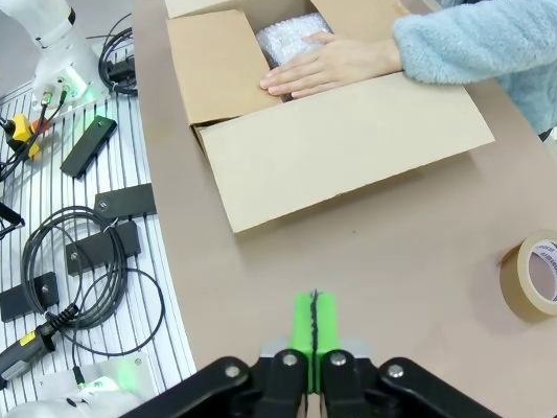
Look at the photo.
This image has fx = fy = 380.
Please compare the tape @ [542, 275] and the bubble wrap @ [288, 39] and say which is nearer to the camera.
Depth-wise, of the tape @ [542, 275] and the bubble wrap @ [288, 39], the nearer is the tape.
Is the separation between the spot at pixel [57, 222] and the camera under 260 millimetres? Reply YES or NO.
NO
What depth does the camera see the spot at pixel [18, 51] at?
The spot at pixel [18, 51] has a depth from the camera of 2166 millimetres.
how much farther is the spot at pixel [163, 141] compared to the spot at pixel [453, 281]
The front-to-back separation from the spot at pixel [453, 281] back to the spot at pixel [163, 141] is 120 millimetres.
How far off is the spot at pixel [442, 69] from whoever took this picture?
The spot at pixel [442, 69] has a depth from the camera of 409 millimetres.
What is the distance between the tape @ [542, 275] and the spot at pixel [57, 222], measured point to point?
Measured point to point, the tape @ [542, 275] and the spot at pixel [57, 222] are 812 millimetres apart.
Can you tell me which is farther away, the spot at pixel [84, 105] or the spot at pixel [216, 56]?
Comparing how far the spot at pixel [84, 105] and the spot at pixel [216, 56] are from the camera, the farther is the spot at pixel [84, 105].
